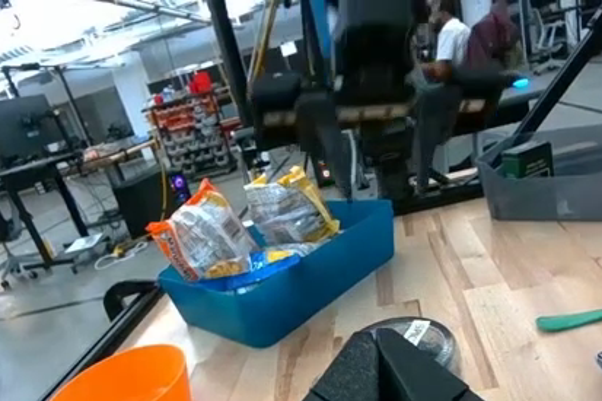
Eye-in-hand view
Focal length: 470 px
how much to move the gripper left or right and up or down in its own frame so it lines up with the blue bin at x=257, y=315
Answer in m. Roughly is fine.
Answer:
Left: 0.08 m / down: 0.15 m.
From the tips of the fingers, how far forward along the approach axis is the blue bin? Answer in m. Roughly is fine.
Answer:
0.32 m.
